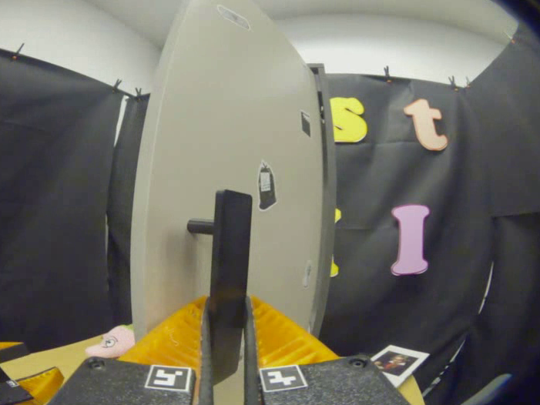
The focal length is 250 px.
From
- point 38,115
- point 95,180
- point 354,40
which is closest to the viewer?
point 38,115

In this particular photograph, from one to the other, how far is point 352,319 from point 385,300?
11.9cm

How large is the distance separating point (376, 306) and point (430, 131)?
64.7cm

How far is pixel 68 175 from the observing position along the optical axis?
0.474 meters

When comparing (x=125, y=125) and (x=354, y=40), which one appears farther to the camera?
(x=354, y=40)

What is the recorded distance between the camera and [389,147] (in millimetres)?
690

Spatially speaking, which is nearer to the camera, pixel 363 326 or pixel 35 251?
pixel 35 251

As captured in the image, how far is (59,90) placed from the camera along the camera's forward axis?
39.9 centimetres

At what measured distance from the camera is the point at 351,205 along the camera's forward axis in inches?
27.39

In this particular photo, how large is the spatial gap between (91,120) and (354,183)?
2.584 ft

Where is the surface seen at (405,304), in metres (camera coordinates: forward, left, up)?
(0.633, -0.443, -0.351)

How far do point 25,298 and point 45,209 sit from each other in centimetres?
27.5

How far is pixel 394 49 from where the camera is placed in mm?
873

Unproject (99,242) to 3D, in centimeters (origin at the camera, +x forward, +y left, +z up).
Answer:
(54.9, 45.8, -12.8)

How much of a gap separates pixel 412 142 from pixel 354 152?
0.213m

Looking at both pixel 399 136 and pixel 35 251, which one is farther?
pixel 399 136

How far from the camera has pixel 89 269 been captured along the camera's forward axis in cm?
51.1

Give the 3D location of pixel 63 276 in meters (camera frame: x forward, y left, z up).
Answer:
(0.439, 0.514, -0.221)

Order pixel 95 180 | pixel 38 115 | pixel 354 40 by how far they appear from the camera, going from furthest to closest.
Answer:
pixel 354 40 > pixel 95 180 > pixel 38 115

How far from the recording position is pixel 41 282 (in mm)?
386

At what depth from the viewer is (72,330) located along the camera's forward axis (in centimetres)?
41.9

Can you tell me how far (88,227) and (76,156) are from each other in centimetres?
22.2

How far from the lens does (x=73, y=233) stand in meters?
0.482
